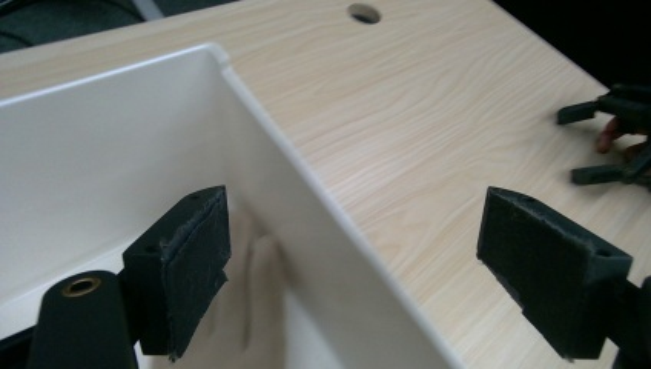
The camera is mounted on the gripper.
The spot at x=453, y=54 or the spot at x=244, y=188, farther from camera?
the spot at x=453, y=54
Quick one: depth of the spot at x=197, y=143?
8.6 inches
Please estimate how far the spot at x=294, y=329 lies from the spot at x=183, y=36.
13.3 inches
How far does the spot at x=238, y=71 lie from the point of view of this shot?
14.5 inches
